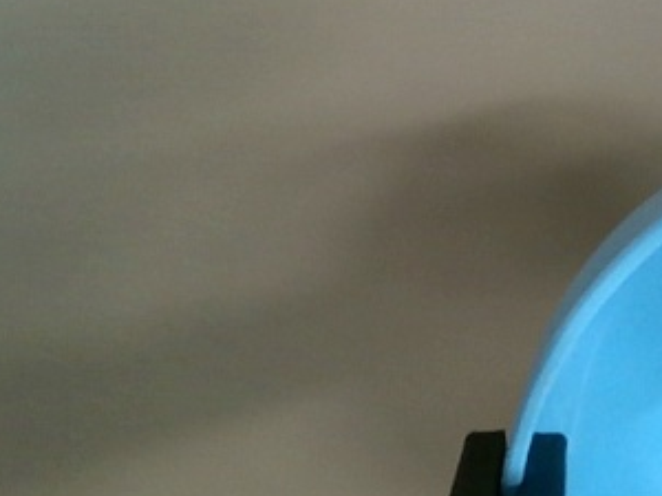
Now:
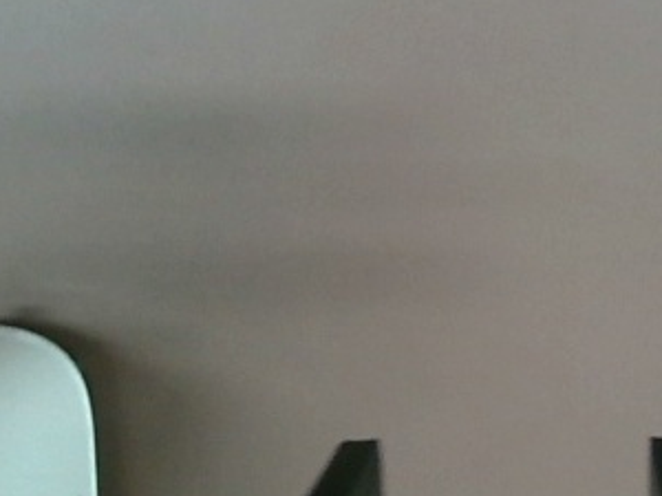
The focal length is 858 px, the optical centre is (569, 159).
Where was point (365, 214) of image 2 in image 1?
[420, 374]
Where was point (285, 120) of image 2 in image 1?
[207, 243]
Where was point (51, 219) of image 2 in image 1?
out of view
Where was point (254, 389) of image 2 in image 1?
out of view
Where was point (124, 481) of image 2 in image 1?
out of view
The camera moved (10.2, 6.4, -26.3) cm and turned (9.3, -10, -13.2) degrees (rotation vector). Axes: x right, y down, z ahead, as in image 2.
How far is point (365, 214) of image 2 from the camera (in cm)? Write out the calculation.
Same point in image 1: (420, 374)
Lens distortion: small
Corrected for the turn = (420, 374) rotated by (-9.3, 10, 13.2) degrees = (504, 498)
Parallax in y = 498 - 214 = 284 px
Pixels from centre = 498 - 159 = 339 px
Depth = (focal length * move down - pixels from centre * move ahead) / parallax = (858 * 6.4 - 339 * (-26.3)) / 284 = (5491.2 - (-8915.7)) / 284 = 14406.9 / 284 = 50.7 cm
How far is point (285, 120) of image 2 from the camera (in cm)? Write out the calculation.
Same point in image 1: (207, 243)
Lens distortion: small
Corrected for the turn = (207, 243) rotated by (-9.3, 10, 13.2) degrees = (342, 311)
Parallax in y = 311 - 120 = 191 px
Pixels from centre = 311 - 159 = 152 px
Depth = (focal length * move down - pixels from centre * move ahead) / parallax = (858 * 6.4 - 152 * (-26.3)) / 191 = (5491.2 - (-3997.6)) / 191 = 9488.8 / 191 = 49.7 cm
